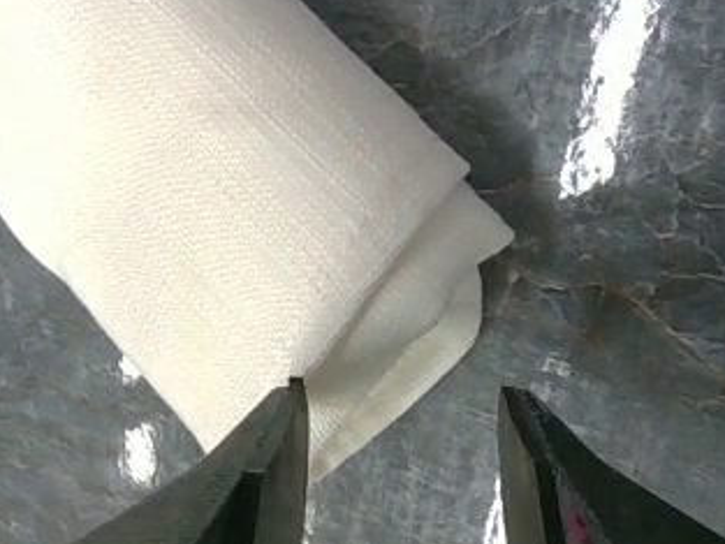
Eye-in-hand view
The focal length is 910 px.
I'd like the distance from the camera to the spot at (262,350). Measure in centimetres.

15.7 centimetres

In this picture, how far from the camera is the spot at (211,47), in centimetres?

14.6 centimetres

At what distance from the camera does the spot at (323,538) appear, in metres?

0.218 metres

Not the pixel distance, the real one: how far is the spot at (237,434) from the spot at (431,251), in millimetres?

42 millimetres

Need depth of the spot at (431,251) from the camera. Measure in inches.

5.6 inches

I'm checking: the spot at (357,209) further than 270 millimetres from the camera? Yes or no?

no

